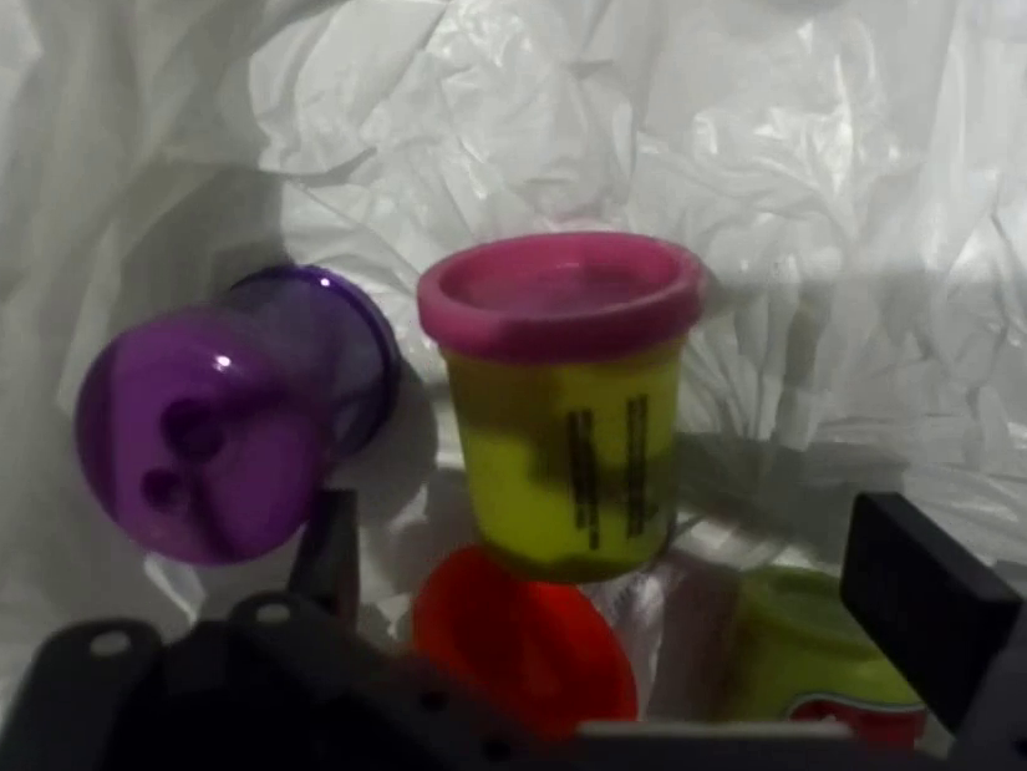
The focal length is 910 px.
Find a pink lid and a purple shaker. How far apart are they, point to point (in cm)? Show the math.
Pink lid: at (631, 288), depth ≈ 15.8 cm
Purple shaker: at (238, 390), depth ≈ 15.0 cm
Offset across the image ≈ 6.9 cm
Depth offset = 15.8 - 15.0 = 0.8 cm
Distance = √(offset across the image² + depth offset²) = √(6.9² + 0.8²) = 6.9 cm
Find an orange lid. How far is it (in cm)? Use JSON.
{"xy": [514, 633], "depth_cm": 17.9}
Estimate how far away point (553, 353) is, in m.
0.143
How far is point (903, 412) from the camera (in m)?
0.181
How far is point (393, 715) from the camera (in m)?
0.089
